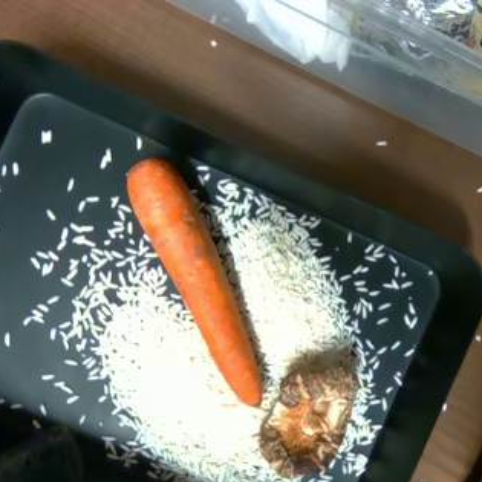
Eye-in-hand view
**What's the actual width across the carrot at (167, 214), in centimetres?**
2.3 cm

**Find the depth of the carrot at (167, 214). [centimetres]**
24.1 cm

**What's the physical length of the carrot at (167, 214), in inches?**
5.2 in

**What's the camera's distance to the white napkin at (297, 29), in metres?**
0.233 m

